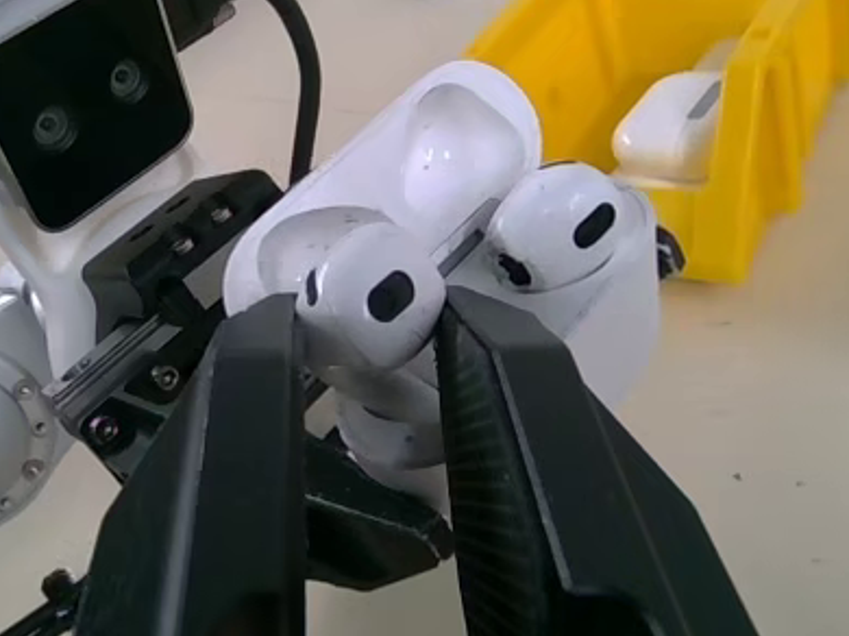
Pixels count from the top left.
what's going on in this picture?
black gripper fingers are holding a white earbud over an open white charging case, with another earbud beside it, a second robot arm on the left and a yellow bin behind.
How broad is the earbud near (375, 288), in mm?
Approximately 17 mm.
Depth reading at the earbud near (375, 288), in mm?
98 mm or so.
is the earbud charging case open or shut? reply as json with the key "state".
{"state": "open"}
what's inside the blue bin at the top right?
the bin is actually yellow, and there's a white rounded object in it.
